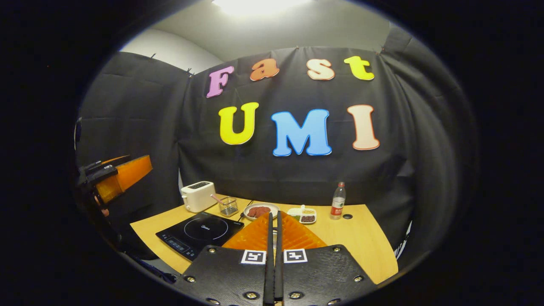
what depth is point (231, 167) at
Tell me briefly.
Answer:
0.94 metres, roughly.
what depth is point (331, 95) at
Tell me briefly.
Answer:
0.66 metres, roughly.
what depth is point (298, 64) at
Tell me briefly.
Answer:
0.69 metres, roughly.
